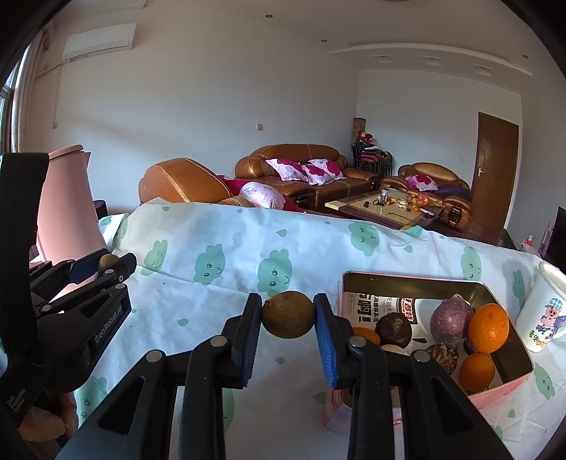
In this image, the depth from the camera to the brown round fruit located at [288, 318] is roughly 10.4 cm.
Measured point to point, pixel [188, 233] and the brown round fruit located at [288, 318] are 25.8 cm apart.
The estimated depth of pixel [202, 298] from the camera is 24.2 cm.
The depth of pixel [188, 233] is 30.8 cm.
